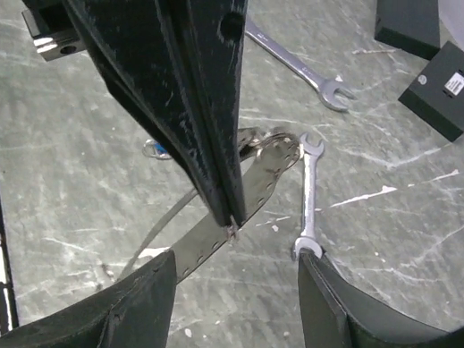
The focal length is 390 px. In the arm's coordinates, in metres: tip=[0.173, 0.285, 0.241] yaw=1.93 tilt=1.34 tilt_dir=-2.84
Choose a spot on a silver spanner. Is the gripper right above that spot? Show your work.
Silver spanner: at (325, 87)
Where the gripper would land: (188, 345)
Offset right in the picture ≈ 0.158 m
Offset up in the picture ≈ 0.340 m
Picture right, in the arm's axes = (cos(yaw), sin(yaw)) = (cos(1.93), sin(1.93)) = (-0.352, 0.936)
Picture up, in the arm's axes = (-sin(yaw), cos(yaw)) = (-0.936, -0.352)
Move = offset right × picture right + offset up × picture up = 0.158 × (-0.352, 0.936) + 0.340 × (-0.936, -0.352) = (-0.374, 0.028) m
Goal = tip + move = (0.173, 0.285) + (-0.374, 0.028) = (-0.201, 0.313) m
Length of the move = √((-0.374)² + 0.028²) = 0.375 m
Lined up (within 0.02 m)? 0.375 ≥ 0.02, so no
